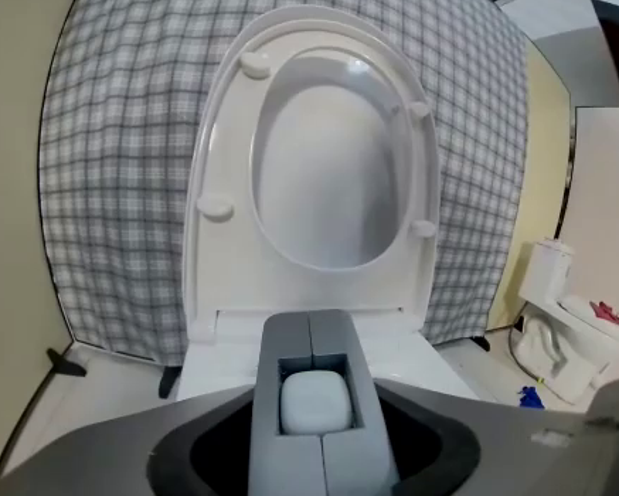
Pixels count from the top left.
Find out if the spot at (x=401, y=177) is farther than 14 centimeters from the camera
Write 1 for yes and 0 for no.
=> 1
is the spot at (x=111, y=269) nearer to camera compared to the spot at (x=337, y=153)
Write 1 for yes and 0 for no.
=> 0
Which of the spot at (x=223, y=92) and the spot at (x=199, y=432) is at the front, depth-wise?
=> The spot at (x=199, y=432)
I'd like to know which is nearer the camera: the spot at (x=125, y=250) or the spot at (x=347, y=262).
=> The spot at (x=347, y=262)
